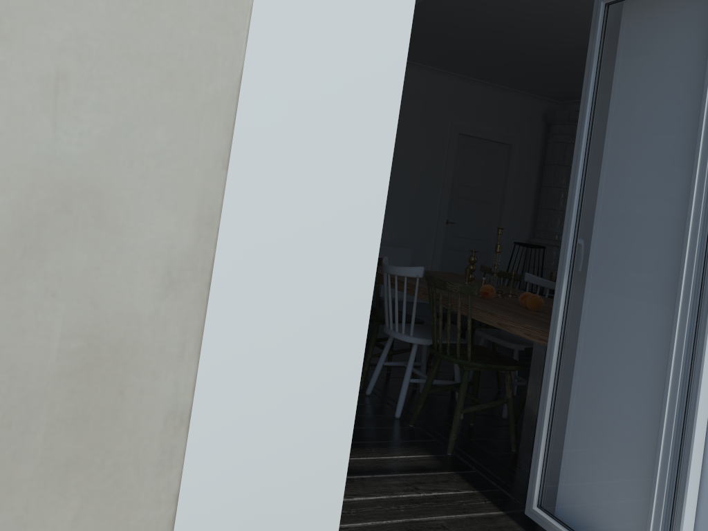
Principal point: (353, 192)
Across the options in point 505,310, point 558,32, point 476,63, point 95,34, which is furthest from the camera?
point 476,63

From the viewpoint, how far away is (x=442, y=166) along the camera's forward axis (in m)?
8.25

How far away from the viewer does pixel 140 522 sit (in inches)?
36.7

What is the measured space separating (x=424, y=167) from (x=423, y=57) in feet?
4.79

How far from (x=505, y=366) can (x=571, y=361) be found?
1280 cm

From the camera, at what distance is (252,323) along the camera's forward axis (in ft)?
3.57

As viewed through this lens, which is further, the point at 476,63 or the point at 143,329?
the point at 476,63

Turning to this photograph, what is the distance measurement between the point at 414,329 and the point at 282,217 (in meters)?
2.70

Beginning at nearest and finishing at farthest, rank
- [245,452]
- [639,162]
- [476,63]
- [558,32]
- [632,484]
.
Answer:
[245,452] < [558,32] < [476,63] < [632,484] < [639,162]

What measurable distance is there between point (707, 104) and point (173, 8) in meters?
1.65

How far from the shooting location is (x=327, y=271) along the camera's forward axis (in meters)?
1.14

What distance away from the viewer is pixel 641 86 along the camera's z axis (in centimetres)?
1577

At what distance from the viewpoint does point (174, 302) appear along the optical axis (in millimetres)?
943

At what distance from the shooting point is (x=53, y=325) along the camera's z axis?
0.87 metres

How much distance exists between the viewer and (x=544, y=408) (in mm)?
2281

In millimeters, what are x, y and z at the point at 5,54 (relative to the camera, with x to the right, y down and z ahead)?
(-480, -190, 840)

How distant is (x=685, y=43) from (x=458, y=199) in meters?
10.9

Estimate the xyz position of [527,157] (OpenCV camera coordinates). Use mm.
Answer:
(2523, -517, 8835)

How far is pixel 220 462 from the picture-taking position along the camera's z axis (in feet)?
3.52

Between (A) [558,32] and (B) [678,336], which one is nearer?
(B) [678,336]

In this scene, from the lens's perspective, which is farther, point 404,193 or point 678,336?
point 404,193

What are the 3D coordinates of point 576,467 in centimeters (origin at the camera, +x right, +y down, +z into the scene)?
(508, 628, 1390)

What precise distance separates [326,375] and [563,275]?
142 cm
